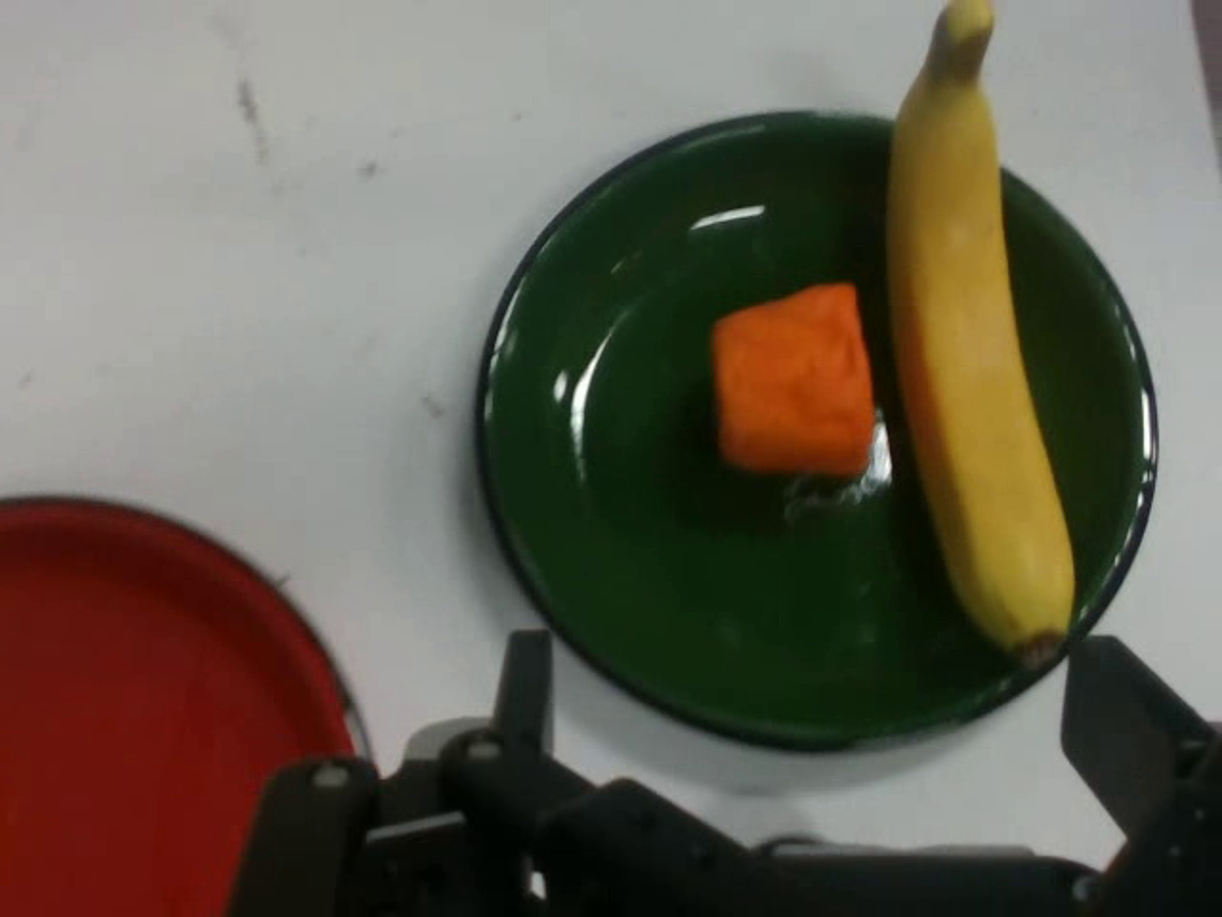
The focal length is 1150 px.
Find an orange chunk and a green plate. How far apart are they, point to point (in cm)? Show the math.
Orange chunk: at (795, 381), depth ≈ 35.6 cm
Green plate: at (613, 497), depth ≈ 40.1 cm
Offset in the image plane ≈ 6.7 cm
Depth offset = 40.1 − 35.6 = 4.5 cm
Distance = √(offset in the image plane² + depth offset²) = √(6.7² + 4.5²) = 8.1 cm
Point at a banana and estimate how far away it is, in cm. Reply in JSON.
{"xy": [972, 365], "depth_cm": 37.1}
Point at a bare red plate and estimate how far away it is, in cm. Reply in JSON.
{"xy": [132, 705], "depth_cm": 37.6}
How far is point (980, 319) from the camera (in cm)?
37.4
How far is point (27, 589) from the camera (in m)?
0.385
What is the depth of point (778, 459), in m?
0.367
